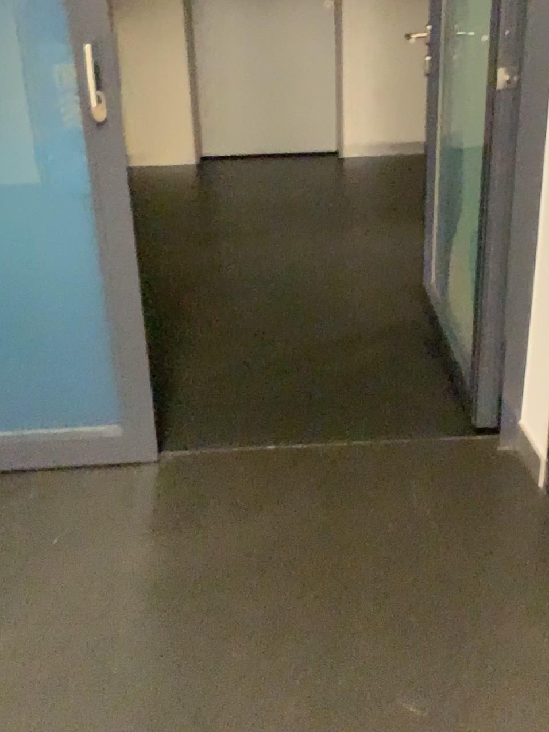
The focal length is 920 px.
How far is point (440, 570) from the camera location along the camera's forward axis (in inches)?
83.8

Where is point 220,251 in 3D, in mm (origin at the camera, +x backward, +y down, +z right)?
(-4257, -531, -249)

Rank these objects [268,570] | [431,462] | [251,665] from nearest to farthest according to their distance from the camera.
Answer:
[251,665], [268,570], [431,462]

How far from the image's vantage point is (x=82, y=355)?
2.48 metres

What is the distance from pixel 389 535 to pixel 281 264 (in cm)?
204

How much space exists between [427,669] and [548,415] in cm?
71

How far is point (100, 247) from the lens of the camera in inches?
90.6

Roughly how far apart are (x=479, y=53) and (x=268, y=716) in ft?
6.87

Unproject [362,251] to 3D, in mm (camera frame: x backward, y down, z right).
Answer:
(-4226, -528, 409)

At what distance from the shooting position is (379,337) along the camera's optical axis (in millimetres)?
3333

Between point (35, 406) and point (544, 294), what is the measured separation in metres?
1.45

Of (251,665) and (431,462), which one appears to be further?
(431,462)

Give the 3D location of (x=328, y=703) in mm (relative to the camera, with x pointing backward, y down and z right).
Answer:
(-1803, 641, 104)

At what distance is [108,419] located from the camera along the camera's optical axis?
2.56 meters

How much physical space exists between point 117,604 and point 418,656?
2.17 ft

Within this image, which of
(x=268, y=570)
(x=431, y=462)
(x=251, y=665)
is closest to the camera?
(x=251, y=665)

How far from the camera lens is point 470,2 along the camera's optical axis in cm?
283

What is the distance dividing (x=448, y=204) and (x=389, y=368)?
0.60m

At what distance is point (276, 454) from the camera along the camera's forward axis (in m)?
2.61

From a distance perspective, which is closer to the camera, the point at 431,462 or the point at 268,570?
the point at 268,570

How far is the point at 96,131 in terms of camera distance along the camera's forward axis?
2.13 m

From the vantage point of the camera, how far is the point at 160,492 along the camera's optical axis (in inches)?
96.4
